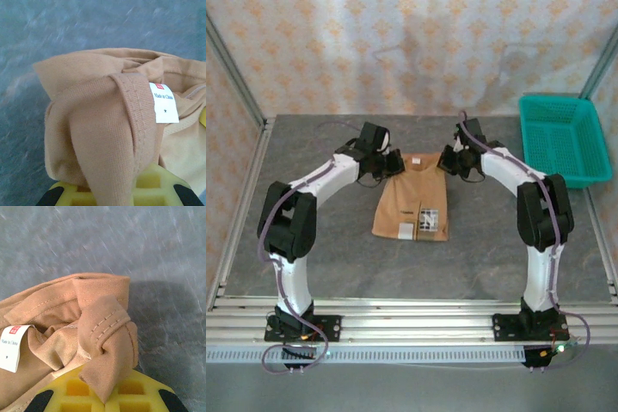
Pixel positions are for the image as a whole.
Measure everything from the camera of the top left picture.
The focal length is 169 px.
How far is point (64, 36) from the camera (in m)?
0.177
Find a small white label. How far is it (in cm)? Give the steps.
Position in the image: (165, 103)
Endpoints: (161, 83), (167, 123)
Apparent size = √((167 − 161)² + (123 − 83)²) = 40 px
Physical size ≈ 2.9 cm
Distance = focal length × physical size ÷ apparent size = 169 × 2.9 ÷ 40 = 12.3 cm
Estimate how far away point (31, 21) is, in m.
0.160
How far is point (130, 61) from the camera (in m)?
0.140
